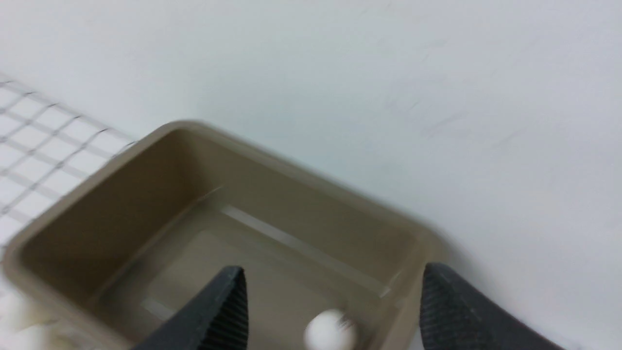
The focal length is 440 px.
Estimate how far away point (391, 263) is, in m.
0.41
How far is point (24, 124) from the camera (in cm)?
55.3
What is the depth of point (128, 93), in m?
0.51
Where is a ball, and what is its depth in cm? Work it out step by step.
Position in the image: (331, 328)
Edge pixels: (305, 329), (356, 329)
Apparent span = 356 - 305 = 51 px
Real span ≈ 4.6 cm
Depth = focal length · real span / apparent span = 440 · 4.6 / 51 = 39.7 cm
